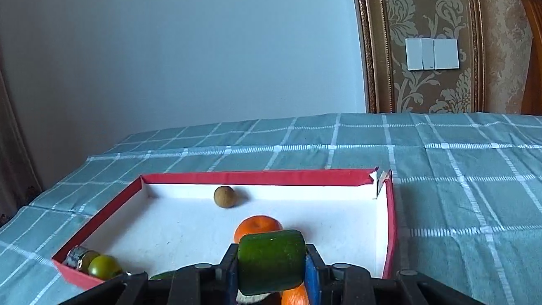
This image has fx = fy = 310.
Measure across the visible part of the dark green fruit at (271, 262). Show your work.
Real size ≈ 2.7 cm
Edge pixels: (268, 232), (275, 292)
Size in pixels = √((275 − 268)² + (292 − 232)²) = 60 px
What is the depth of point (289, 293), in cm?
18.9
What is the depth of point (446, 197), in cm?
30.7
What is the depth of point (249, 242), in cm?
13.2
